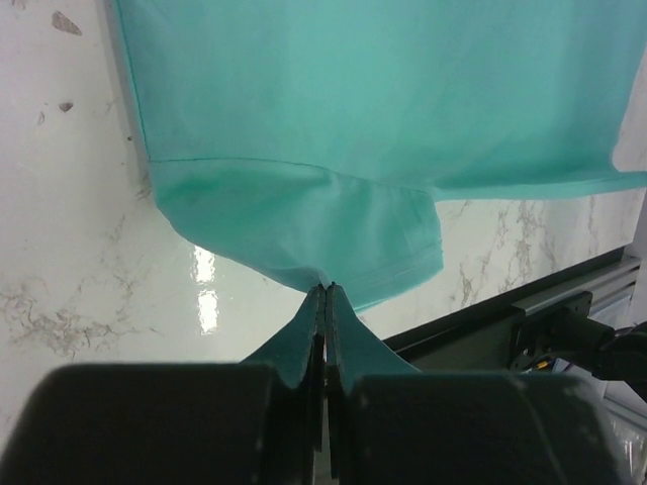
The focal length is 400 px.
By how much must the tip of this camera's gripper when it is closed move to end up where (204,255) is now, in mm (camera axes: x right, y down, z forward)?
(-70, -12, 80)

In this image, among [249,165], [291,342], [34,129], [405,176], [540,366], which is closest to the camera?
[291,342]

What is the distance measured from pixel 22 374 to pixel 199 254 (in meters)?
0.101

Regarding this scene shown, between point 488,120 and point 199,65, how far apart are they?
24.9 centimetres

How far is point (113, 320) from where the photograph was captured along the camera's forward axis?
8.22 inches

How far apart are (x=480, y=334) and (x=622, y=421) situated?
507 millimetres

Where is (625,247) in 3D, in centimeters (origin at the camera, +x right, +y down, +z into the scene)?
(51.8, 0.5, 68.5)

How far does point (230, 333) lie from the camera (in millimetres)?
252

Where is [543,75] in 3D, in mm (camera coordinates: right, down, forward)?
(203, -160, 371)

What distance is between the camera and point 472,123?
0.331 meters

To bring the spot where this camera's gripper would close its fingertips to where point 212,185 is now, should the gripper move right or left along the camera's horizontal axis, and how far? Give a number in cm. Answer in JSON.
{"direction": "left", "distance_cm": 6.2}

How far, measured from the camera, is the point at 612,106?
18.30 inches

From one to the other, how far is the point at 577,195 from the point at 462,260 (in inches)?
7.45

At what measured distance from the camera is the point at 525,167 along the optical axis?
0.391m

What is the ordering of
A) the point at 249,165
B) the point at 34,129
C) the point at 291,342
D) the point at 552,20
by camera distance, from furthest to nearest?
1. the point at 552,20
2. the point at 249,165
3. the point at 34,129
4. the point at 291,342

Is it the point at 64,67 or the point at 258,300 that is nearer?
the point at 64,67

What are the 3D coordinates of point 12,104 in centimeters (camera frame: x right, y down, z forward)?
(-13.2, -5.8, 16.3)

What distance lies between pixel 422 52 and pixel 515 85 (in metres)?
0.119

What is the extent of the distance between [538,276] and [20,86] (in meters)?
0.509

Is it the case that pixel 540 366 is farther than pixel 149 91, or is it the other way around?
pixel 540 366

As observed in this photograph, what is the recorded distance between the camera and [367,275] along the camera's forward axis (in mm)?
269

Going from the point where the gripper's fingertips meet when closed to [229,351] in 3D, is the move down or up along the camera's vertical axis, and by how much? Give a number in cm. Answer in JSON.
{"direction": "down", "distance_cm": 5.0}

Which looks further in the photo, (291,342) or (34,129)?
(34,129)

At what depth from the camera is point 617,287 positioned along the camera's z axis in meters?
0.654

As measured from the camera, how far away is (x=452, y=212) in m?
0.350

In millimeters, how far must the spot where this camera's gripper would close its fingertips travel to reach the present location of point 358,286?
117

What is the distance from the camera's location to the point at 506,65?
33.7 centimetres
